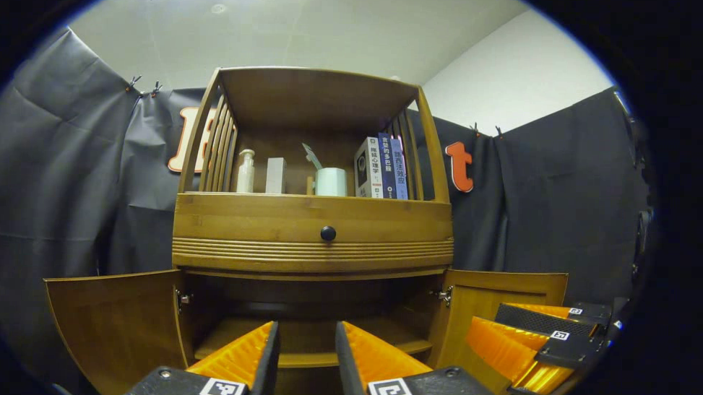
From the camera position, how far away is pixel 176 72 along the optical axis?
40.63 inches

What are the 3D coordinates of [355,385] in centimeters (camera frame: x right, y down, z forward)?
(0.7, 8.2, 6.2)

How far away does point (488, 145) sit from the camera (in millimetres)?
1025

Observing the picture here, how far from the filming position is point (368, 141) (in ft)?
2.228

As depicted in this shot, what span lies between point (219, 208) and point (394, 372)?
0.352m

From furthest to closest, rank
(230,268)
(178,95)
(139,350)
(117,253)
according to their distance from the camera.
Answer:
(178,95), (117,253), (230,268), (139,350)

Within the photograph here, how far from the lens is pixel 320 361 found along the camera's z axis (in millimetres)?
331

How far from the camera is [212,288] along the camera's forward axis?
1.570ft

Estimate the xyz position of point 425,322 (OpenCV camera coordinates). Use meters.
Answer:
(0.183, 0.313, 0.438)

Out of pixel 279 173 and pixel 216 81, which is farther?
pixel 279 173

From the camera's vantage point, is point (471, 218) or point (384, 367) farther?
point (471, 218)

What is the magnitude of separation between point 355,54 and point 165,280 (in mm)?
1800

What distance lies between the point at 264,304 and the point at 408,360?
0.635 metres

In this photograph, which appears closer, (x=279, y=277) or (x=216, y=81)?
(x=279, y=277)

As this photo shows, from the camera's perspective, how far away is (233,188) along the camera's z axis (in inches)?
27.02

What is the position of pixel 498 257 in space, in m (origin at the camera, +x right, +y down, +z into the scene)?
(0.689, 0.283, 0.877)

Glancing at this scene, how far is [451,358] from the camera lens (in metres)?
0.309

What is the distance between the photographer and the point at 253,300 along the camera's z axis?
57.3 centimetres

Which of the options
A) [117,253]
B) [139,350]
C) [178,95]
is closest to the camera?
[139,350]

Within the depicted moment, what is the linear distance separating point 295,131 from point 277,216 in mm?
557

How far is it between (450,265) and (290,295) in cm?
45.8

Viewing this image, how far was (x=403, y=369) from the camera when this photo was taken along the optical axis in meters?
0.074

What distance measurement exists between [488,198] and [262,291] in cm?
102.9
